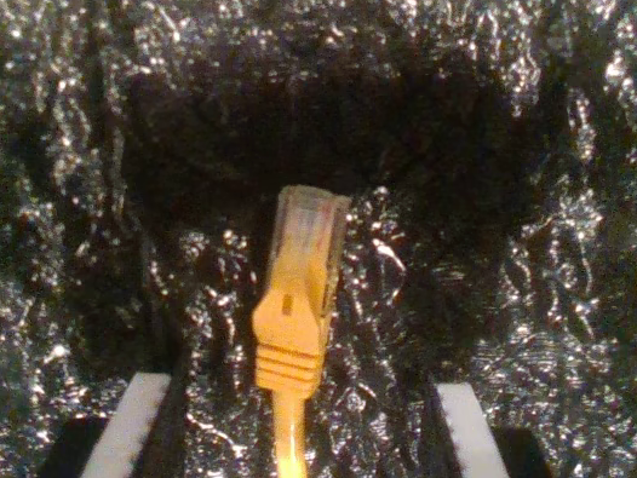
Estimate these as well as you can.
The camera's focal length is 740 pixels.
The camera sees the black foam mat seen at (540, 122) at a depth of 13.0 centimetres.
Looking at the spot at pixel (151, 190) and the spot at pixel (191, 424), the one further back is the spot at pixel (191, 424).
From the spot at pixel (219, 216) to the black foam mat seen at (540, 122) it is 5.9 centimetres.
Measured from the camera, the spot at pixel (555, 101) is 12.9 centimetres away.
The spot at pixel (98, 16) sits 11.5 centimetres from the camera.
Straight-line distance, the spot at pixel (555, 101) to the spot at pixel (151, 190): 7.1 centimetres.
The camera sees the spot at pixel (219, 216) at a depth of 13.1 centimetres.
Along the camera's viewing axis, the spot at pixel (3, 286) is 13.1 centimetres out.
